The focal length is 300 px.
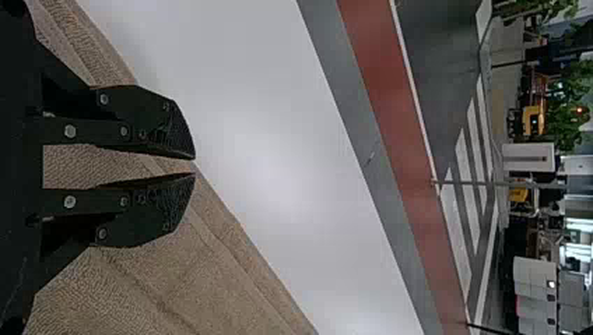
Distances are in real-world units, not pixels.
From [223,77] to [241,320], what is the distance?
226 mm

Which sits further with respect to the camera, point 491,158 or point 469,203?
point 491,158

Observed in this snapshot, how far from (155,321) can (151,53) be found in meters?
0.201

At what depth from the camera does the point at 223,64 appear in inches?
11.03

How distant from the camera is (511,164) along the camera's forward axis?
653.9 cm

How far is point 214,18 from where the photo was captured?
10.72 inches

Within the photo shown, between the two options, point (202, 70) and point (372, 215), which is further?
point (372, 215)

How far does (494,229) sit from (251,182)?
25.593 ft

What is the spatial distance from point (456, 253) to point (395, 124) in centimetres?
258.3

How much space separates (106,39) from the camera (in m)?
0.205

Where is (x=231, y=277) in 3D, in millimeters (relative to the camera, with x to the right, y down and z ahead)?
(-58, 100, 271)

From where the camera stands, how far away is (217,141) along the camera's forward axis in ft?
0.910

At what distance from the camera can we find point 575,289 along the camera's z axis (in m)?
6.482

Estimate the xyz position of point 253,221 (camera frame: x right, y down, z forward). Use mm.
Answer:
(-44, 57, 311)

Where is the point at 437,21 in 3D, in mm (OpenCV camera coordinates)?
(1666, -1721, 3565)

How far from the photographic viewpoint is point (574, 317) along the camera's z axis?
6412mm

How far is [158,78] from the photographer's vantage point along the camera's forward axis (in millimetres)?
236

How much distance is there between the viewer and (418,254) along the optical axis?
3.094 m

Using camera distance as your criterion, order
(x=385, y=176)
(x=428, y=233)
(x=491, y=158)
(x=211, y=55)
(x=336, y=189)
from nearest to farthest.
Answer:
(x=211, y=55) → (x=336, y=189) → (x=385, y=176) → (x=428, y=233) → (x=491, y=158)

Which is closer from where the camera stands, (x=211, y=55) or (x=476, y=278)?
(x=211, y=55)

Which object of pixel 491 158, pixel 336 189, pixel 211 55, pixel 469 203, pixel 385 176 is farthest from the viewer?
pixel 491 158

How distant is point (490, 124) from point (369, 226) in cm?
684.1

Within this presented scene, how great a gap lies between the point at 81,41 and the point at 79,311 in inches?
6.70
